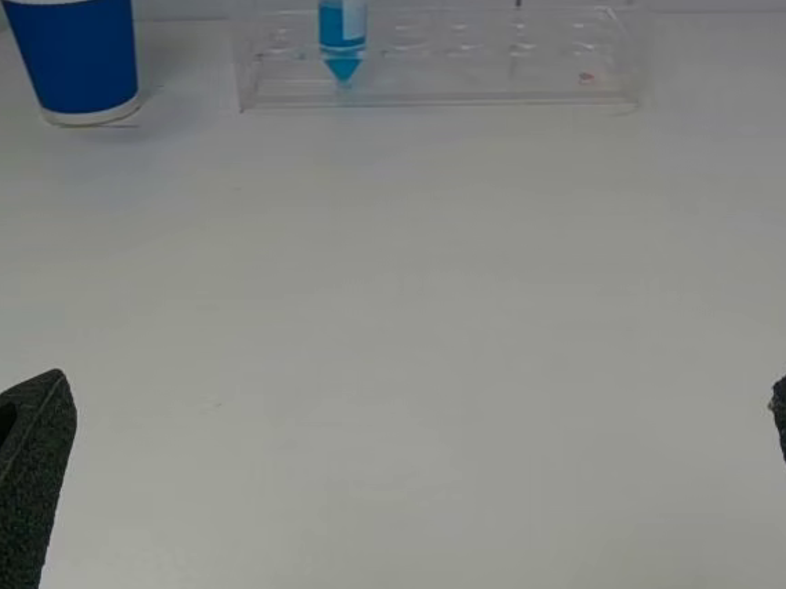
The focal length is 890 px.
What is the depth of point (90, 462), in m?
0.309
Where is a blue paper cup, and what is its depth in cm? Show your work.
Pixel: (71, 36)
Endpoints: (13, 31), (131, 23)
Size in the image = sqrt((131 - 13)**2 + (31 - 23)**2) = 118 px
Real size ~ 6.4 cm
Distance = focal length * real size / size in the image = 890 * 6.4 / 118 = 48.3 cm
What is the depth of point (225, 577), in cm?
27.1
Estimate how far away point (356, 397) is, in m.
0.332
